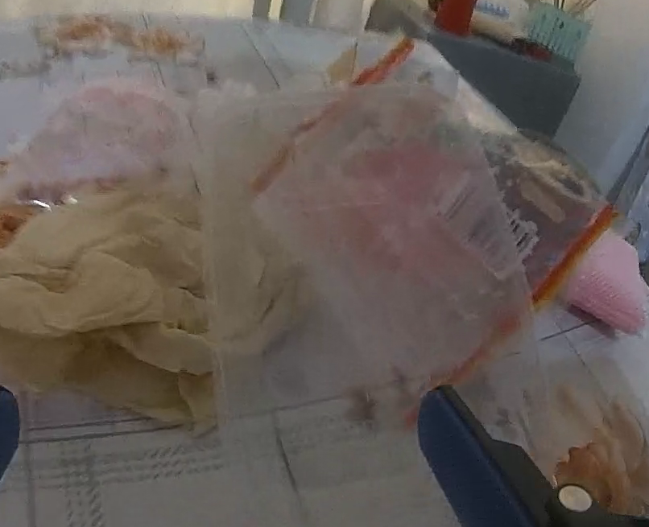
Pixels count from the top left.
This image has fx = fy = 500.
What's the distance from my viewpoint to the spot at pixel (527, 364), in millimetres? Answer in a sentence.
The estimated depth of the spot at pixel (527, 364) from the camera is 262 millimetres.
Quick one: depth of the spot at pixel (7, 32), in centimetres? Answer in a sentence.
The range from the camera to the spot at pixel (7, 32) is 37.6 centimetres.
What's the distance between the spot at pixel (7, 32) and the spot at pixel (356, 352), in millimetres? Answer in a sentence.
The vector from the spot at pixel (7, 32) to the spot at pixel (356, 352) has a length of 440 millimetres.
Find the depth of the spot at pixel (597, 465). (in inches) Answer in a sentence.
The spot at pixel (597, 465) appears at a camera distance of 8.8 inches.
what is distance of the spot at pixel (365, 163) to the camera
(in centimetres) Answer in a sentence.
From where the picture was taken, the spot at pixel (365, 163) is about 23.2 centimetres away.
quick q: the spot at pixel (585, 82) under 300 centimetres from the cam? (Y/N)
Y
